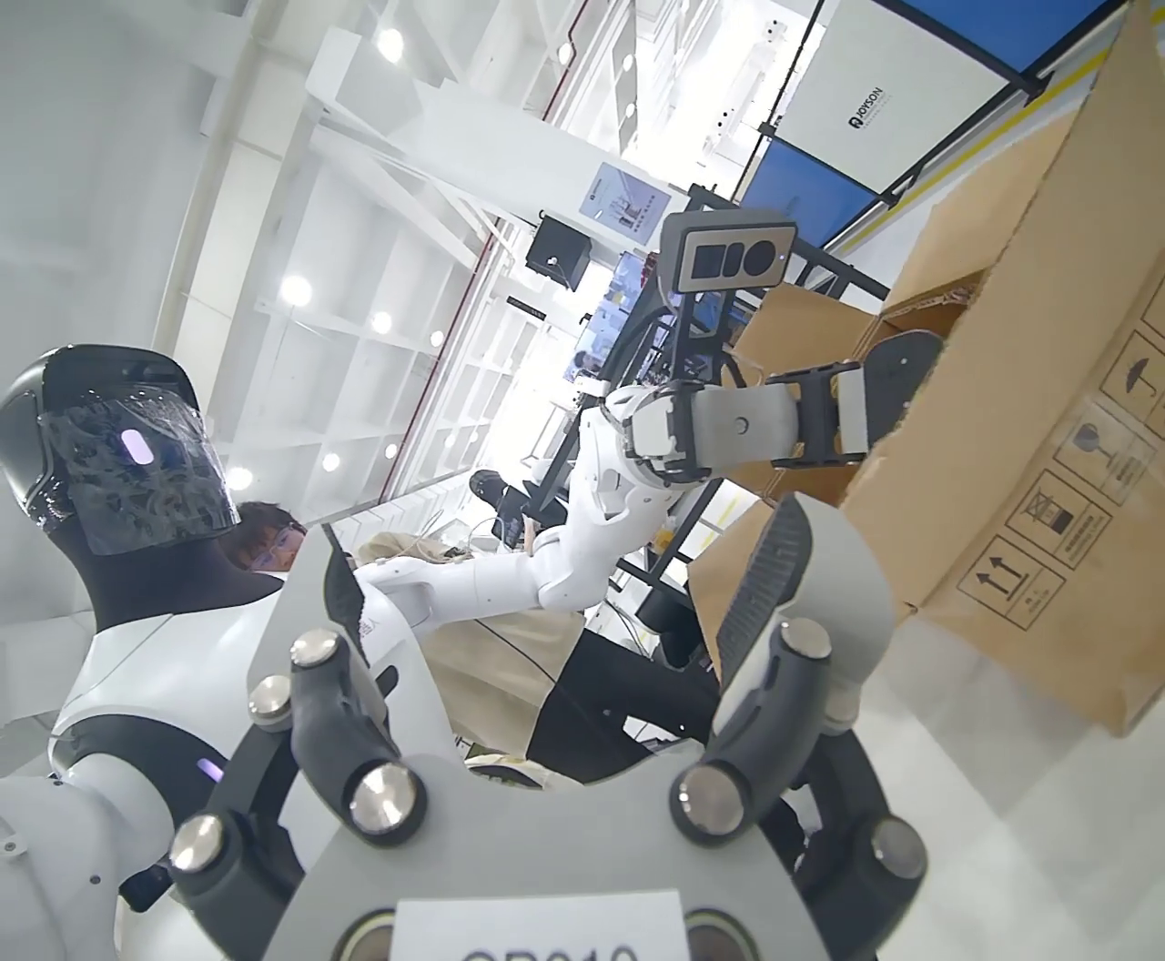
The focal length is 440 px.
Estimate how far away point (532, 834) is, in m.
0.06
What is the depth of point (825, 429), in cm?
21.5
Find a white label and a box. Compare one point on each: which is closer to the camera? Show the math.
White label: pixel (592, 925), depth ≈ 4.8 cm
Box: pixel (1008, 511), depth ≈ 20.2 cm
Depths: 4.8 < 20.2
Answer: white label
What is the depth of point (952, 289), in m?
0.34
